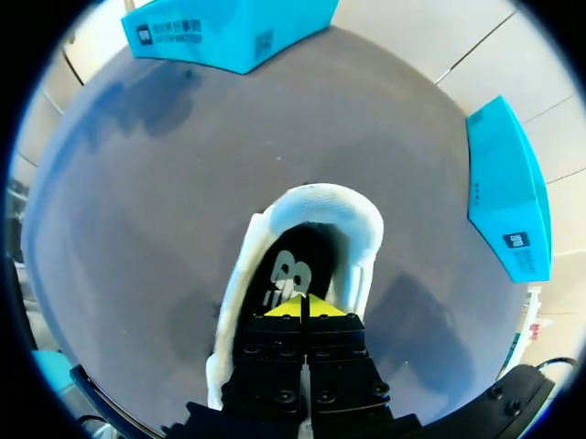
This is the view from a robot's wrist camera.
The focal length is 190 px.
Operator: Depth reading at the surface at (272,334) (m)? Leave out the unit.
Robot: 0.072
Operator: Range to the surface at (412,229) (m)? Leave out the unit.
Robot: 0.209
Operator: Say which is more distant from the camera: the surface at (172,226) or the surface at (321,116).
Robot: surface at (321,116)
